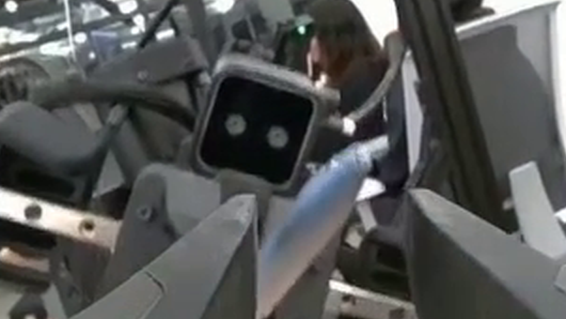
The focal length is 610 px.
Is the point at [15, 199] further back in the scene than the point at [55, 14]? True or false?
False.
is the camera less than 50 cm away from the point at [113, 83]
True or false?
True.
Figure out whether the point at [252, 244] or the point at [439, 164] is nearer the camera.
The point at [252, 244].
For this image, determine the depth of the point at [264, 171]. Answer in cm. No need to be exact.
Around 25 cm.
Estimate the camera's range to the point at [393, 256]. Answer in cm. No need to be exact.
Around 25 cm.
